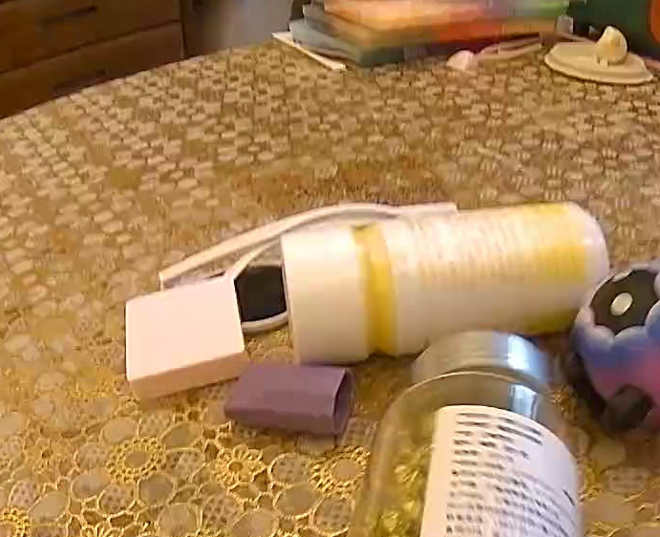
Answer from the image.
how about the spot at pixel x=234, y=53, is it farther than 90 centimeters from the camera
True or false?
False
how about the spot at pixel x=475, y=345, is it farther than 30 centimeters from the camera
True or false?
False
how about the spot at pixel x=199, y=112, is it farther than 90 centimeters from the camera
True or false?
False
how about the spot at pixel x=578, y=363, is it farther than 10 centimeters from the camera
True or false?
True
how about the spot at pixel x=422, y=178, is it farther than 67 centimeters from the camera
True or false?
False
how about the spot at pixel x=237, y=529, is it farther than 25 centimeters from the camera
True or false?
False
